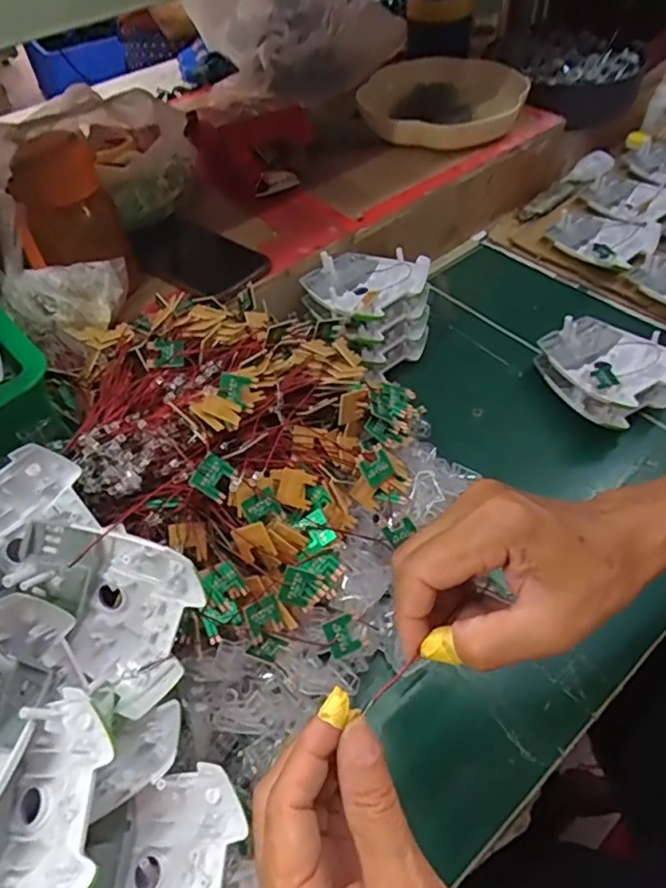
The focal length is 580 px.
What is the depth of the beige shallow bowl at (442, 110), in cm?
70.0
